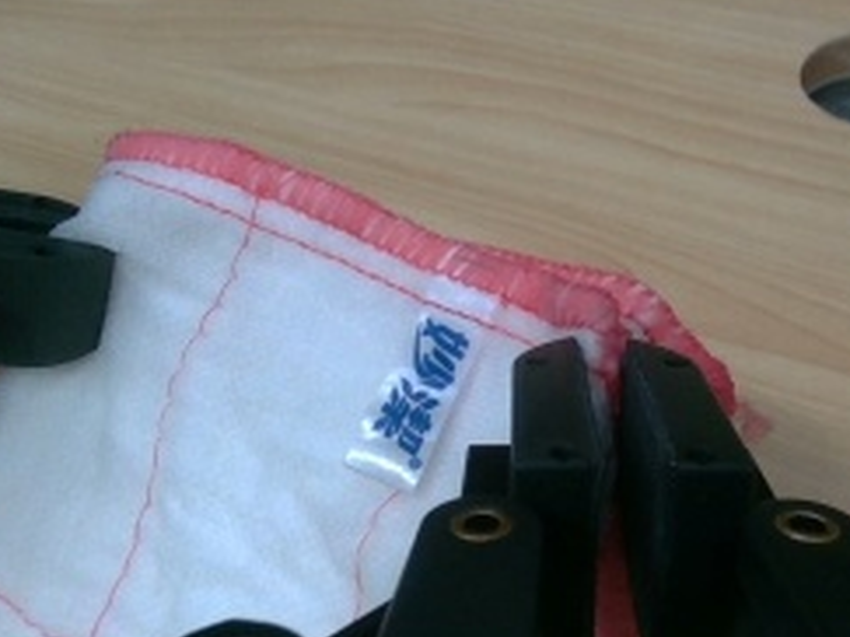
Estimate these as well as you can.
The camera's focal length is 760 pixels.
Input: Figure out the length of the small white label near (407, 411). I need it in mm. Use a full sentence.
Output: The true length of the small white label near (407, 411), not its pixel size, is 25mm.
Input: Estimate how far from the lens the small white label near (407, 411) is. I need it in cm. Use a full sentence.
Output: Relative to the camera, the small white label near (407, 411) sits at a depth of 10.4cm.
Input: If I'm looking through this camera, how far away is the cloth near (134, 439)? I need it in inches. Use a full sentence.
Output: In camera coordinates, the cloth near (134, 439) has a depth of 5.0in.
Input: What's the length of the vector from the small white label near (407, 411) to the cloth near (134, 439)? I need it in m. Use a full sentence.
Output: Taking depth into account, the small white label near (407, 411) and the cloth near (134, 439) are 0.056m apart.
